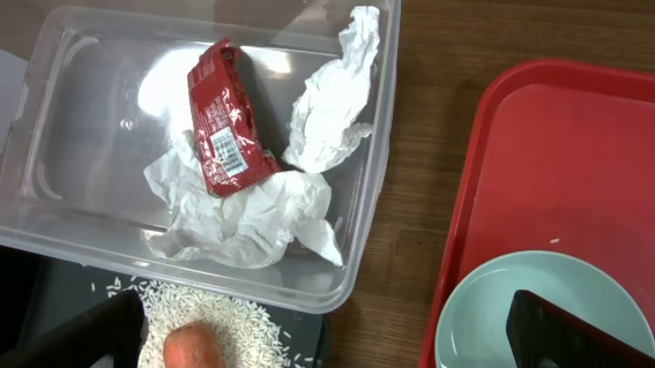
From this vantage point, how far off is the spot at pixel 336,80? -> 25.7 cm
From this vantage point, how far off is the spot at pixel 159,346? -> 29.4 cm
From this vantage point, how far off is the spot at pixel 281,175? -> 26.7 cm
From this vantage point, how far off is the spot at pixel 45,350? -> 6.5 cm
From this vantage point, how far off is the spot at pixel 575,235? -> 26.0 cm
